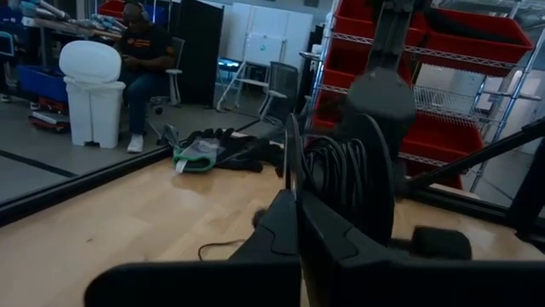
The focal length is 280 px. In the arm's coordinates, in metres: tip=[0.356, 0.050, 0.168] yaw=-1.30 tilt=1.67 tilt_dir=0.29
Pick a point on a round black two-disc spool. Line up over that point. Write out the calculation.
Round black two-disc spool: pixel (292, 140)
Going straight down, the gripper lands at: (299, 203)
Gap right in the image ≈ -0.005 m
Gap up in the image ≈ 0.026 m
Image right, in the arm's axes = (cos(yaw), sin(yaw)) = (cos(-1.30), sin(-1.30)) = (0.267, -0.964)
Image up, in the arm's axes = (-sin(yaw), cos(yaw)) = (0.964, 0.267)
Move = gap right × image right + gap up × image up = -0.005 × (0.267, -0.964) + 0.026 × (0.964, 0.267) = (0.024, 0.012) m
Target = tip + move = (0.356, 0.050) + (0.024, 0.012) = (0.380, 0.062) m
Length of the move = √(0.024² + 0.012²) = 0.027 m
Lined up before moving (within 0.02 m)? 0.027 ≥ 0.02, so no
